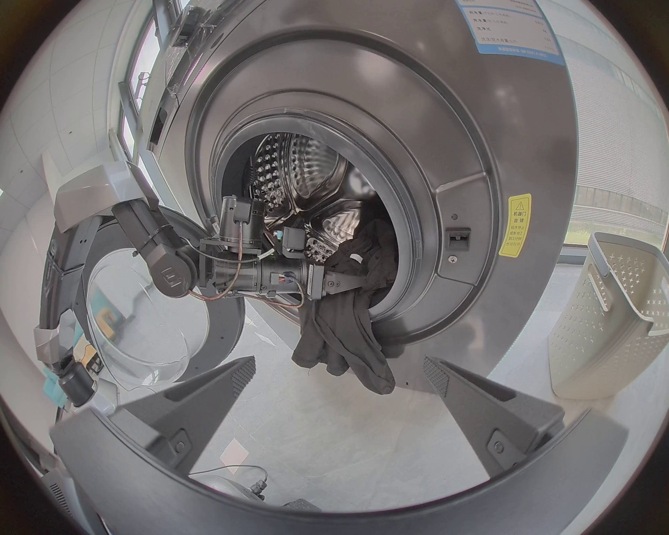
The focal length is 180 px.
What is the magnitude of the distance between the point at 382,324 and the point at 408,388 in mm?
302

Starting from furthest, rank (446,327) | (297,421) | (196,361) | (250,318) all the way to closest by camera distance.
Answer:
(250,318), (297,421), (196,361), (446,327)

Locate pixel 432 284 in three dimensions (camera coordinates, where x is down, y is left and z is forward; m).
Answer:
(0.018, -0.104, 0.180)

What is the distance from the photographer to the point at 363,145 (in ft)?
0.407

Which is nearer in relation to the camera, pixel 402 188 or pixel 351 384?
pixel 402 188

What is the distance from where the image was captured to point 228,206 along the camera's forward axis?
0.542 ft

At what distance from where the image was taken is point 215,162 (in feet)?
0.646

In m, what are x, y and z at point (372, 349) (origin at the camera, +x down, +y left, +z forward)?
(0.127, -0.058, 0.263)

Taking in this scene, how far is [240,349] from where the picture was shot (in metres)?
0.737

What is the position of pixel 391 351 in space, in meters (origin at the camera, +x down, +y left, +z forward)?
(0.154, -0.102, 0.307)

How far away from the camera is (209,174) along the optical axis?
8.67 inches

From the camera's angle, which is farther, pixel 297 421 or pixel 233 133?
pixel 297 421

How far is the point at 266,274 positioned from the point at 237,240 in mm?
51

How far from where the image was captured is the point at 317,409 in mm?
452

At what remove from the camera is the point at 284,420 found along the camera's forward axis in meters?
0.443

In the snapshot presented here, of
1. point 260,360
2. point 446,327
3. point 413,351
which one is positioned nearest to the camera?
point 446,327

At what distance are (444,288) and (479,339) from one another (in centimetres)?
10.3

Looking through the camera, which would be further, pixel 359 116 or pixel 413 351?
pixel 413 351

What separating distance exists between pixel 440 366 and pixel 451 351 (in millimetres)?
216

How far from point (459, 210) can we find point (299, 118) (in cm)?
15.1

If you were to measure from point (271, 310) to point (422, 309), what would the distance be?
0.361m

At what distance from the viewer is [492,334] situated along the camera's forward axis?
17.4cm

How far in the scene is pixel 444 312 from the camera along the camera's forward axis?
0.642 feet
